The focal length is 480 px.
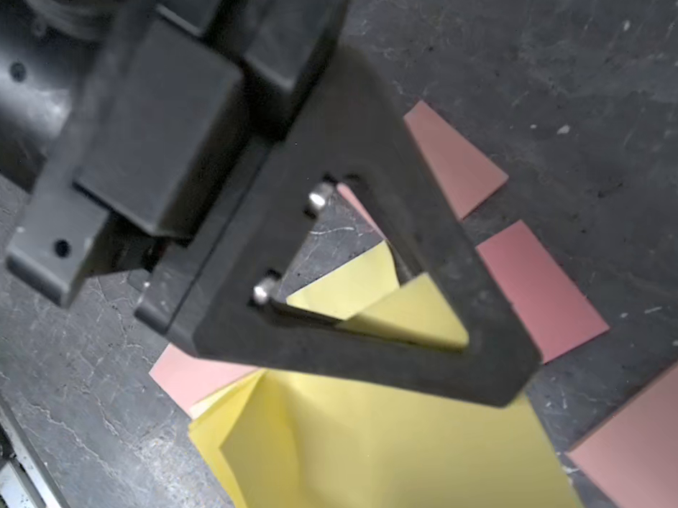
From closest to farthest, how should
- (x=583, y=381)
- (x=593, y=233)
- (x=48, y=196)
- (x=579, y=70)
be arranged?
(x=48, y=196), (x=583, y=381), (x=593, y=233), (x=579, y=70)

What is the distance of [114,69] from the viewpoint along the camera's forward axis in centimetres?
7.1

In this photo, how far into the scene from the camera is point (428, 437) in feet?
0.414

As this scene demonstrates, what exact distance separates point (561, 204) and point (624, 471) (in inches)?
5.70

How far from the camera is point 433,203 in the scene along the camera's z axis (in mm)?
113

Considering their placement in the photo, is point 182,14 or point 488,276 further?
point 488,276

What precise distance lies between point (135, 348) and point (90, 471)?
96 millimetres

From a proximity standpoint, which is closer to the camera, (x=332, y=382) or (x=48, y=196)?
(x=48, y=196)

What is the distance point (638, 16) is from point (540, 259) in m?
0.152

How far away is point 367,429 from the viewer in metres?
0.125

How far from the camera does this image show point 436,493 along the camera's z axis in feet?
0.417

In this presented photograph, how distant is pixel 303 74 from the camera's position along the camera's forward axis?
0.270 feet

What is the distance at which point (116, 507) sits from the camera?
0.312m

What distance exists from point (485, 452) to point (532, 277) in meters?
0.219

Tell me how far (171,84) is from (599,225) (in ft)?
1.037

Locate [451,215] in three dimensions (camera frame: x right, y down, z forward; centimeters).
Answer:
(2.2, -0.7, 11.5)

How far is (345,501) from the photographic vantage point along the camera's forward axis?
0.409ft

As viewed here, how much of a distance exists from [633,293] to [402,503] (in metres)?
0.248

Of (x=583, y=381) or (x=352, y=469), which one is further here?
(x=583, y=381)

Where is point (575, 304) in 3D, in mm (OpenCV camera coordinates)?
(130, 30, 325)

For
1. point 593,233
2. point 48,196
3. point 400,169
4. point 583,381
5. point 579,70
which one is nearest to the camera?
point 48,196

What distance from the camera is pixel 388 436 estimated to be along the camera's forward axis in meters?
0.126

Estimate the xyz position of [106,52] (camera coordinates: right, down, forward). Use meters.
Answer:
(-0.035, -0.029, 0.070)
